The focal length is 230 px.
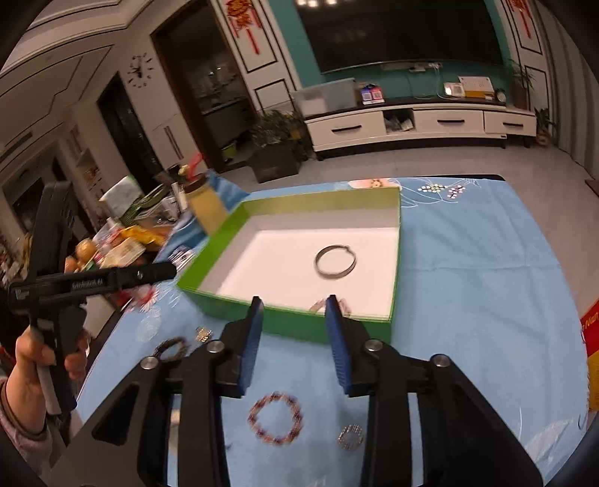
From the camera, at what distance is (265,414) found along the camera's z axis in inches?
7.46

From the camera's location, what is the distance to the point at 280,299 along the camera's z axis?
1.000 ft

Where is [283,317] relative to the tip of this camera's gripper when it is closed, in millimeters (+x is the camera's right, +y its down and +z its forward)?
(-13, 33, 83)

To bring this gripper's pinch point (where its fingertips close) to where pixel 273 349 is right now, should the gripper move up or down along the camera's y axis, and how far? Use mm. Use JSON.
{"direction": "down", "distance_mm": 88}

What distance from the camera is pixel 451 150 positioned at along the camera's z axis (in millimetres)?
1367

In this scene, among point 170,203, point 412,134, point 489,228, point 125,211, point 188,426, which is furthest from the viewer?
point 412,134

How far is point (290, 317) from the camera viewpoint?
0.208 metres

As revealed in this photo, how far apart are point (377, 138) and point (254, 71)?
1.268m

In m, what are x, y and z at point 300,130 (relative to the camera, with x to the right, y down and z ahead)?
(0.043, -0.977, 1.826)

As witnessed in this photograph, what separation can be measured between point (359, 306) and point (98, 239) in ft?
3.280

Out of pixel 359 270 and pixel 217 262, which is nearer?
pixel 359 270

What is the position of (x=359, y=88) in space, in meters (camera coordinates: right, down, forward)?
(0.505, -1.220, 1.466)

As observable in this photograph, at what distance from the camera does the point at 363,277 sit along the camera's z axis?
11.29 inches

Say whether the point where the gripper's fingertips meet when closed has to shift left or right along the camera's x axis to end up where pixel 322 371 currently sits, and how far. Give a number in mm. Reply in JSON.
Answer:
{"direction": "right", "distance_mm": 27}

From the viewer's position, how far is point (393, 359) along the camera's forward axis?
69 millimetres

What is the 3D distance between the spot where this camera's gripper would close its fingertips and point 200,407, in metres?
0.085

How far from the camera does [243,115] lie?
3362 mm

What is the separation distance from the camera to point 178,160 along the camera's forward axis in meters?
2.625

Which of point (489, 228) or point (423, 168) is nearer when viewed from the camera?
point (489, 228)

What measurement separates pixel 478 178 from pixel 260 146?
1.903 metres

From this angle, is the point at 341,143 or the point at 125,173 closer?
the point at 341,143

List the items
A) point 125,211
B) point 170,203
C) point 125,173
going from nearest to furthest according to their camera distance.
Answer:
point 170,203
point 125,211
point 125,173

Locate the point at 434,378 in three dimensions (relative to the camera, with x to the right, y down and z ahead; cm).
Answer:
(4.7, 4.6, 5.8)

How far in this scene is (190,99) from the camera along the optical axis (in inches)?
84.71

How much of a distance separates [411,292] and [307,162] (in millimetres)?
1840

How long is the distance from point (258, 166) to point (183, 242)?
147.5 cm

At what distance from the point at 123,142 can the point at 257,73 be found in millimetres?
2758
